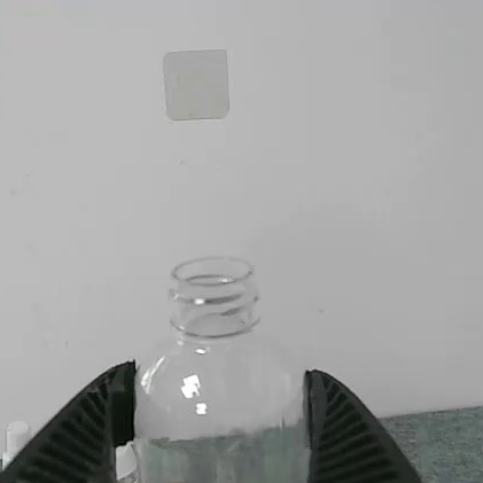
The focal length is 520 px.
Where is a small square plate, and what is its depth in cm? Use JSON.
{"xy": [197, 84], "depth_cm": 49.9}
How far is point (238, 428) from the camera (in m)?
0.117
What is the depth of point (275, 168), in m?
0.531
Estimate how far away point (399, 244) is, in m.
0.566
